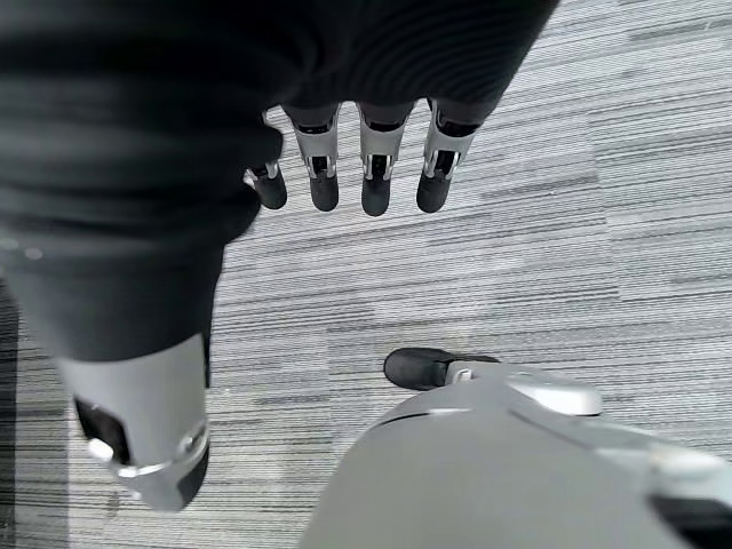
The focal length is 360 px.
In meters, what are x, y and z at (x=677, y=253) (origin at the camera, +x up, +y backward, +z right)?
(0.056, -0.528, 0.480)

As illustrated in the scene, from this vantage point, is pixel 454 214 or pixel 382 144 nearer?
pixel 382 144

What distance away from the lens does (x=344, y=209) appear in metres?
0.637

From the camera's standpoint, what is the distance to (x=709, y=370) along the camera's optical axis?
501mm

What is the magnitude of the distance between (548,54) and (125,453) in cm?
77.4

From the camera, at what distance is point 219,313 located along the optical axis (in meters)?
0.670

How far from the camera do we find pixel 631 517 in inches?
4.57

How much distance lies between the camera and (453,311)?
1.895ft

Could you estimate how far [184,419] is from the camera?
0.076 m

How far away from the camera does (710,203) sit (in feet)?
1.729

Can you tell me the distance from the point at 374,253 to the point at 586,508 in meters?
0.516

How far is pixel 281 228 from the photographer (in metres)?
0.659

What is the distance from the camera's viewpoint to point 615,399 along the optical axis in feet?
1.706

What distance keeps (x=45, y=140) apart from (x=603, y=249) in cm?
65.7

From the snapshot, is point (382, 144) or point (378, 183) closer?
point (382, 144)

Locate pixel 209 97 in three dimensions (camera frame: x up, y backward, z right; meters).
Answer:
(0.027, -0.050, -0.019)

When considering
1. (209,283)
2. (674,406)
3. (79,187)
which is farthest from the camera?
(674,406)

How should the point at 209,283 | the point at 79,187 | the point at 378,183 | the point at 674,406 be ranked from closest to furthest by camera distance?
the point at 79,187 → the point at 209,283 → the point at 378,183 → the point at 674,406

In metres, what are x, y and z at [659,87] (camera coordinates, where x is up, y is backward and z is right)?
(0.322, -0.565, 0.490)

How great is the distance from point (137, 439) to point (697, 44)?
885 millimetres

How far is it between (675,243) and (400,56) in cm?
65.7

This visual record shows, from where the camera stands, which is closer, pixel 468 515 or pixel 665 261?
pixel 468 515

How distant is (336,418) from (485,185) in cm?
45.3
